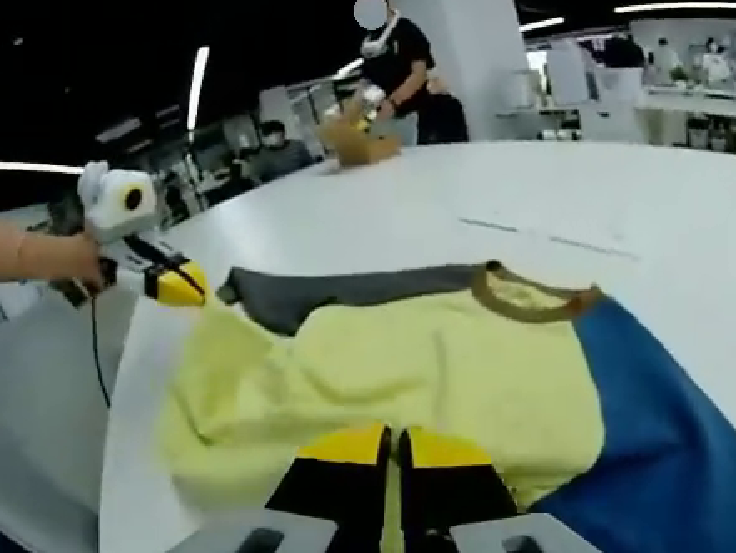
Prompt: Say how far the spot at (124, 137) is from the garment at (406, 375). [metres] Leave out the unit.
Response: 6.219

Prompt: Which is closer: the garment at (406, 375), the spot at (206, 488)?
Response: spot at (206, 488)

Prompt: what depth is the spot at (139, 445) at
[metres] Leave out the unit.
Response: 0.267

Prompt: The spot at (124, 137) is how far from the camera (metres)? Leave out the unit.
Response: 4.431

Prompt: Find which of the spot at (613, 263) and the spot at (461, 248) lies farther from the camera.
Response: spot at (461, 248)

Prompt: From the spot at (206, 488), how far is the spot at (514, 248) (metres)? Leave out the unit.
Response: 0.402

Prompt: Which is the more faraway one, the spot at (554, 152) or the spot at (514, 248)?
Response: spot at (554, 152)

